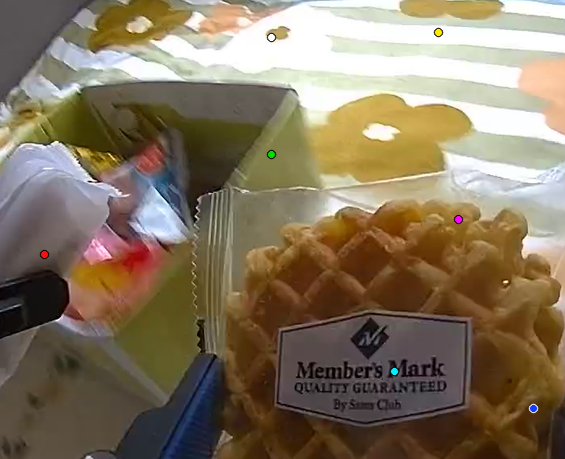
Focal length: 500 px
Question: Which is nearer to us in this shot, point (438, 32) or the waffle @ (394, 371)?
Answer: waffle @ (394, 371)

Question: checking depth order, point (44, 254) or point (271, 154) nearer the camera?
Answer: point (44, 254)

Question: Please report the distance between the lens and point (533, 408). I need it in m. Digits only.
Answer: 0.082

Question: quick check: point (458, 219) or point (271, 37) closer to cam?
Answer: point (458, 219)

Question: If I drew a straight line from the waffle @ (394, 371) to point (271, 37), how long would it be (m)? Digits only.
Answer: 1.186

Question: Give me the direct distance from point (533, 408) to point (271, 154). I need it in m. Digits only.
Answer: 0.287

